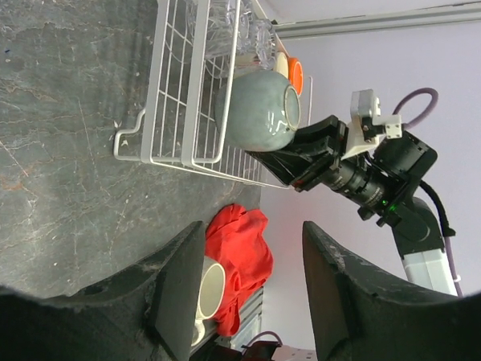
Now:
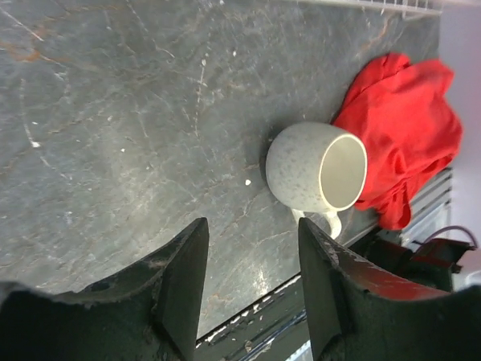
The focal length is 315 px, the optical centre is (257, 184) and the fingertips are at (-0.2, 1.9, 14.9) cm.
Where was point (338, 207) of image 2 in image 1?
[206, 316]
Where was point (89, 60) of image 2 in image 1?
[54, 193]
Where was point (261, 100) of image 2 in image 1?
[156, 230]
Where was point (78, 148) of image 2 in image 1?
[22, 261]
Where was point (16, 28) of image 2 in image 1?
[14, 166]
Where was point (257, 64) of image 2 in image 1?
[158, 205]
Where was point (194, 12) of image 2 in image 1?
[129, 167]
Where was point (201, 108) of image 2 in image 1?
[117, 234]
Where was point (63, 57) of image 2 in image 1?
[37, 189]
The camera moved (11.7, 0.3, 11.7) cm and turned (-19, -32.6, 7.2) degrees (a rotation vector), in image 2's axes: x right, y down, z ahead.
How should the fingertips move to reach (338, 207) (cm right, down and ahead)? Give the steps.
In image 1: (206, 316)
Lens distortion: small
Without the rotation = (206, 316) rotated by (19, 32.6, -7.2) degrees = (402, 202)
Parallax in x = 402 - 338 = 64 px
Pixels from centre = 402 - 257 = 145 px
Depth = (focal length * move right - pixels from centre * move ahead) / parallax = (315 * 11.7 - 145 * 11.7) / 64 = (3685.5 - 1696.5) / 64 = 1989 / 64 = 31.1 cm
Right of the camera = (x - centre x) * depth / focal length = (338 - 257) * 31.1 / 315 = 8.0 cm
Down from the camera = (y - centre y) * depth / focal length = (207 - 184) * 31.1 / 315 = 2.3 cm
From the fingertips = (right, down, depth) - fingertips = (8.0, 2.3, 31.1) - (-0.2, 1.9, 14.9) = (8.2, 0.4, 16.2) cm
If I closed now, would that point be between the fingertips? no
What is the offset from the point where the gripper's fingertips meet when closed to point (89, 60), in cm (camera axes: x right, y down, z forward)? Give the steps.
In image 1: (54, 193)
Lens distortion: small
Without the rotation = (54, 193) rotated by (19, 32.6, -7.2) degrees = (250, 102)
Parallax in x = 250 - 89 = 161 px
Pixels from centre = 250 - 257 = -7 px
Depth = (focal length * move right - pixels from centre * move ahead) / parallax = (315 * 11.7 - (-7) * 11.7) / 161 = (3685.5 - (-81.9)) / 161 = 3767.4 / 161 = 23.4 cm
Right of the camera = (x - centre x) * depth / focal length = (89 - 257) * 23.4 / 315 = -12.5 cm
Down from the camera = (y - centre y) * depth / focal length = (60 - 184) * 23.4 / 315 = -9.2 cm
From the fingertips = (right, down, depth) - fingertips = (-12.5, -9.2, 23.4) - (-0.2, 1.9, 14.9) = (-12.3, -11.1, 8.5) cm
If I closed now, would that point be between the fingertips? no
